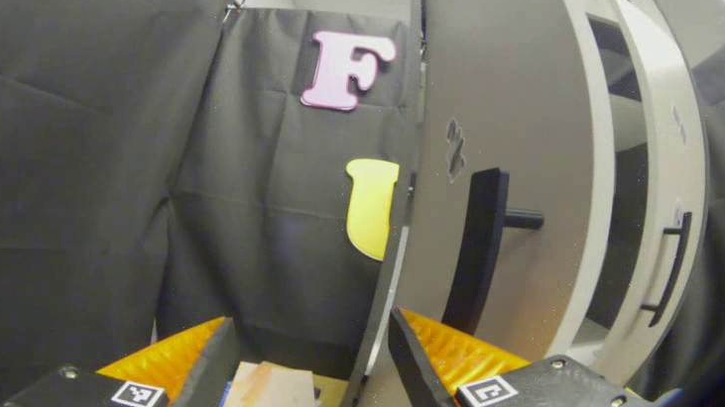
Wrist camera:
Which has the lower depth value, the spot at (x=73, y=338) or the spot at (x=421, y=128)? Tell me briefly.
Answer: The spot at (x=421, y=128), it seems.
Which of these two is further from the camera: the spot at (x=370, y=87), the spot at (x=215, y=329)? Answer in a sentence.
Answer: The spot at (x=370, y=87) lies farther out.
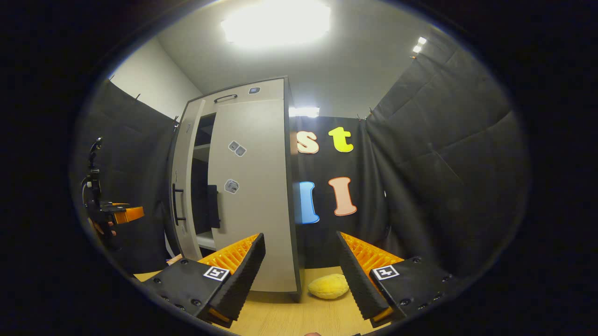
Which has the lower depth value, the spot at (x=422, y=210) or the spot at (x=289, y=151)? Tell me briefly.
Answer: The spot at (x=289, y=151), it seems.
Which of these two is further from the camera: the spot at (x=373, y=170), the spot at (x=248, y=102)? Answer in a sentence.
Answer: The spot at (x=373, y=170) lies farther out.
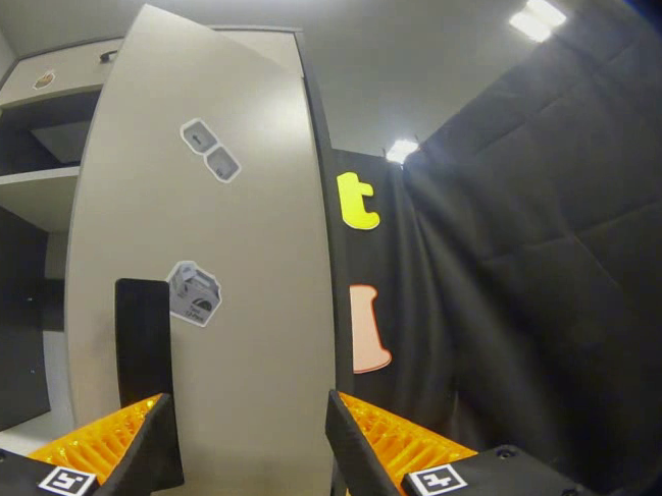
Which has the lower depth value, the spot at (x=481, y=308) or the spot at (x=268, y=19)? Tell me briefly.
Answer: The spot at (x=481, y=308), it seems.
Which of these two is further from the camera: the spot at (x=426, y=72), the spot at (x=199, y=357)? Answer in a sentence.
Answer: The spot at (x=426, y=72) lies farther out.
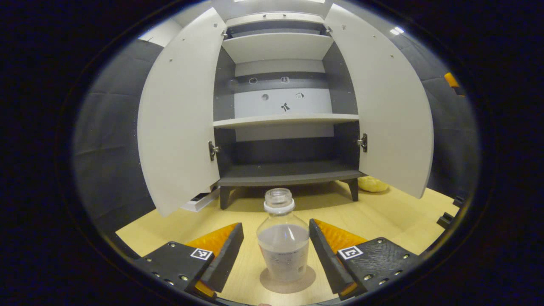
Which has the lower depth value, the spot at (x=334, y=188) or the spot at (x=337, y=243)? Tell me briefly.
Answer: The spot at (x=337, y=243), it seems.
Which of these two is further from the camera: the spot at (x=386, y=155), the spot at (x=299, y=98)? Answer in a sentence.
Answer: The spot at (x=299, y=98) lies farther out.
